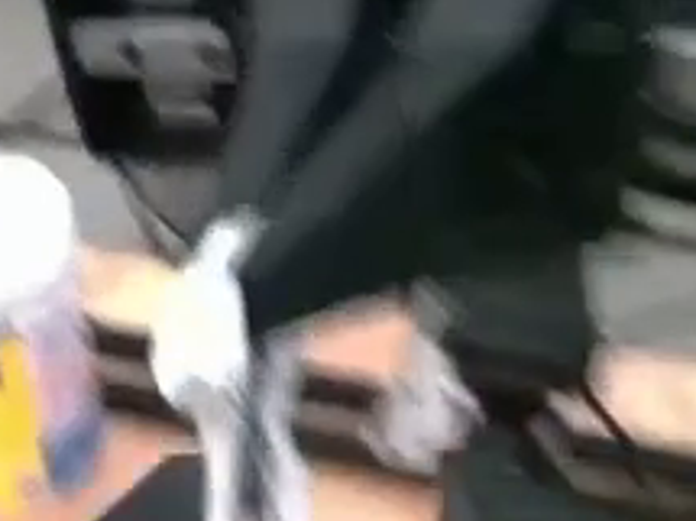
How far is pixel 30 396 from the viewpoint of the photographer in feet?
1.93

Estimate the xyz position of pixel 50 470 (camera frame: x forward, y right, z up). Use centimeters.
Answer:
(62.6, -18.4, -13.0)

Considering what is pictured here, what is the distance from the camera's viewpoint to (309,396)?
0.74 m

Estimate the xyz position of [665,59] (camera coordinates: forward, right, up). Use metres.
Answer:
(0.176, 0.050, 0.032)

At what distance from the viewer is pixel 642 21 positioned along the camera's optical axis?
6.58 inches

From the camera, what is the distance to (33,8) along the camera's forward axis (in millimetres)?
3602

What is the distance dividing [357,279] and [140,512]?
67mm

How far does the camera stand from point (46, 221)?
565 mm

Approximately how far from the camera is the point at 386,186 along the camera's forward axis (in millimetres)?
148

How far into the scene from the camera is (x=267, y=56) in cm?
16.9

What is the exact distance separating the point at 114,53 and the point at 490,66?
0.337 ft

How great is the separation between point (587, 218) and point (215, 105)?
89 millimetres

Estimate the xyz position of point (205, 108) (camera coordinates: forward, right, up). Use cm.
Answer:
(23.2, -3.2, 3.4)

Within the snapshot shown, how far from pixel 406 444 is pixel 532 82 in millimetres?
544

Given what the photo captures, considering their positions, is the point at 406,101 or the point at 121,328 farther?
the point at 121,328

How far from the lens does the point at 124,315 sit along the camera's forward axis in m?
0.81

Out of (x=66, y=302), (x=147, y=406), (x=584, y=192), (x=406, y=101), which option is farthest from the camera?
(x=147, y=406)

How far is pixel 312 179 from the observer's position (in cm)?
14.4

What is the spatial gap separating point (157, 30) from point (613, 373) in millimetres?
614

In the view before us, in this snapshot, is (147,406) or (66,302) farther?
(147,406)

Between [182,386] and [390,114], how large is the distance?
4.9cm

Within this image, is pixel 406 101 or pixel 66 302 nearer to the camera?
pixel 406 101

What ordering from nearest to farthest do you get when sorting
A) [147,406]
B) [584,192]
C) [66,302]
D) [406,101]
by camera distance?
1. [406,101]
2. [584,192]
3. [66,302]
4. [147,406]
